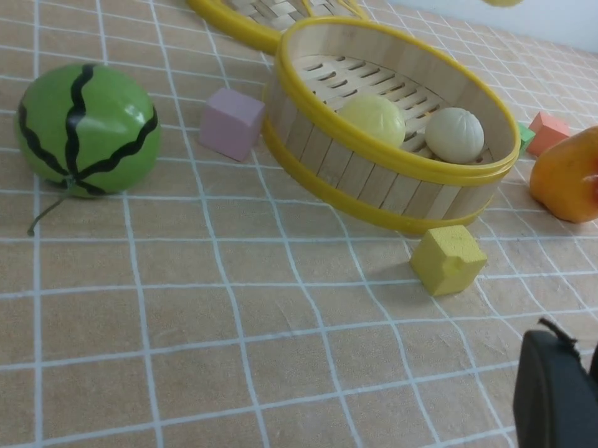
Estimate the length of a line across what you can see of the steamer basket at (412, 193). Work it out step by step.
Physical size ≈ 19.7 cm
Edge pixels: (274, 69), (496, 187)
Size in pixels = √((496 − 274)² + (187 − 69)²) = 251 px
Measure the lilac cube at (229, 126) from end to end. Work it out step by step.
Physical size ≈ 4.7 cm
Edge pixels: (218, 152), (243, 94)
Size in pixels = √((243 − 218)² + (152 − 94)²) = 63 px
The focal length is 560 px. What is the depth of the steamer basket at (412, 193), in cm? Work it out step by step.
Depth = focal length × physical size / size in pixels = 560 × 19.7 / 251 = 44.0 cm
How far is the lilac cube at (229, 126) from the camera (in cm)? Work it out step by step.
Depth = focal length × physical size / size in pixels = 560 × 4.7 / 63 = 41.8 cm
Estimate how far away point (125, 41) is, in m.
0.48
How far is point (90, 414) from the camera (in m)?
0.26
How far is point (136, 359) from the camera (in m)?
0.28
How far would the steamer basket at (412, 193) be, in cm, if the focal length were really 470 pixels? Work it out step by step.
Depth = focal length × physical size / size in pixels = 470 × 19.7 / 251 = 36.9 cm
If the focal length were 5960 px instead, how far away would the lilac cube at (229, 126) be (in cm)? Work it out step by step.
Depth = focal length × physical size / size in pixels = 5960 × 4.7 / 63 = 444.6 cm
